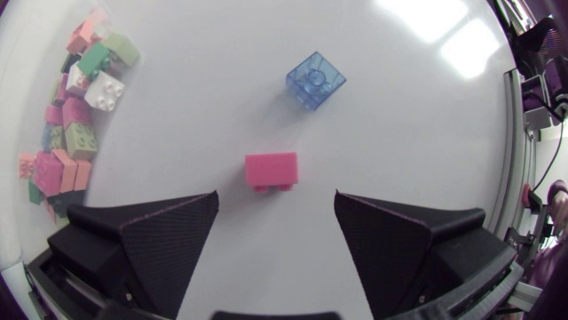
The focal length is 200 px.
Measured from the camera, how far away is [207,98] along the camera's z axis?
0.510 ft

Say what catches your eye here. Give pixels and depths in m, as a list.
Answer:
- pink brick (272, 169): 0.119 m
- blue translucent brick (315, 80): 0.135 m

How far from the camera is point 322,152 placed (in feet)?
0.50

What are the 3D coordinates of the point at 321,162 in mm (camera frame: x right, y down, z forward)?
(35, 13, 151)

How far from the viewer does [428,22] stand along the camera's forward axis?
0.17 m

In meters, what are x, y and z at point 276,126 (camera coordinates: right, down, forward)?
(0.001, -0.014, 0.153)

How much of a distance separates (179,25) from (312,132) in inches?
6.73

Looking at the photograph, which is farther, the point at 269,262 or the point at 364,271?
the point at 269,262

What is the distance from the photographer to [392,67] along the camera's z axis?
0.520 feet

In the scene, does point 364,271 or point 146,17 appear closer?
point 364,271

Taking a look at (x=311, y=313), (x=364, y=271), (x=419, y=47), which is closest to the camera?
(x=364, y=271)

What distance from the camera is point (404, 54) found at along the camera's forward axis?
160mm

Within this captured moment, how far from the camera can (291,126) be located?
0.503 feet

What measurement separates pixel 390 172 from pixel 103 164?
0.899 ft

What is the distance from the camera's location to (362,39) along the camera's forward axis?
161 millimetres

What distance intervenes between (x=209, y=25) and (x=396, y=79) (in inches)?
7.28

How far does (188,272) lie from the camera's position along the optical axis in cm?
7.5

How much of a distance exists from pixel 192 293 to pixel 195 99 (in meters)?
0.18
